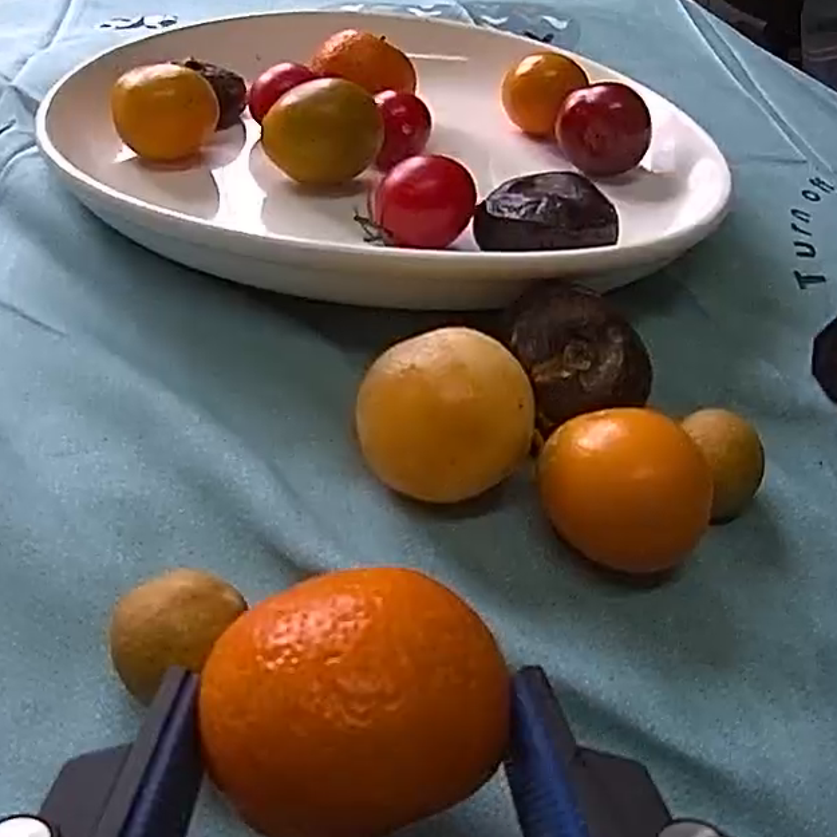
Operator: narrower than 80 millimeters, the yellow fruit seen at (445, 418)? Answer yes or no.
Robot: Yes
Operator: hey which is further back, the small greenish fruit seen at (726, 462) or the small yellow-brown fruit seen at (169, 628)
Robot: The small greenish fruit is farther.
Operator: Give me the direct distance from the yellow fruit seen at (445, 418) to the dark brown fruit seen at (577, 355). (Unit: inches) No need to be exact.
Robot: About 2 inches apart.
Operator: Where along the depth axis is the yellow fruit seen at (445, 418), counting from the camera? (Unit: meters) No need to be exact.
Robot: Somewhere near 0.17 meters.
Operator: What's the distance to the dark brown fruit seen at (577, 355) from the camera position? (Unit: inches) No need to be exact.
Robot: That's 8 inches.
